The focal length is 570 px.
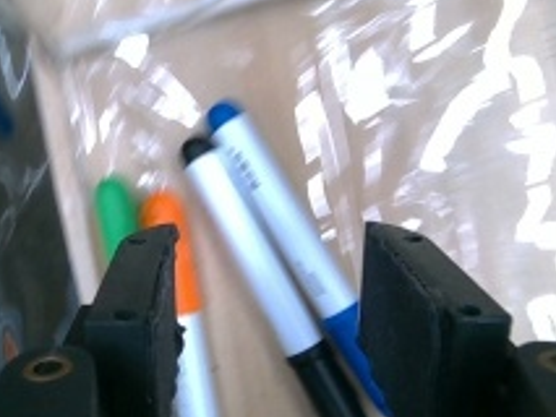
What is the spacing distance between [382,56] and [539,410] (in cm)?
18.8

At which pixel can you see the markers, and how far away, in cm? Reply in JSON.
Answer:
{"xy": [262, 269], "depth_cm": 21.0}

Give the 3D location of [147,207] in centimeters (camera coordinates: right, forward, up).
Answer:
(-5.1, 21.5, 0.0)

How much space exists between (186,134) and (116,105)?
31 millimetres

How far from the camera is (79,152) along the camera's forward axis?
0.22 m

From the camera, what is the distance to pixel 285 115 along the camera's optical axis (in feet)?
0.75

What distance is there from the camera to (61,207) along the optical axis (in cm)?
22.2

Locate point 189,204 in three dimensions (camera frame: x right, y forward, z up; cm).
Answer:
(-3.6, 22.4, 0.1)

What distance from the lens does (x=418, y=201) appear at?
0.23m

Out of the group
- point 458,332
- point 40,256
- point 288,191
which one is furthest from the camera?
point 40,256

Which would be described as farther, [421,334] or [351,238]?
[351,238]

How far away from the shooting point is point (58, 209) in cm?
22.7

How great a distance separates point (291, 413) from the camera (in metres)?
0.22

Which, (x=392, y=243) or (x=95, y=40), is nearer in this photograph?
(x=392, y=243)

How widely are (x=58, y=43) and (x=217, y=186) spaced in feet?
0.29

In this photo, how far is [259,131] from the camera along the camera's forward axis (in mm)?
227

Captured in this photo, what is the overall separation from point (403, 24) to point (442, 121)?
0.04 m

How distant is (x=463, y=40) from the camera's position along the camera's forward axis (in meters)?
0.23
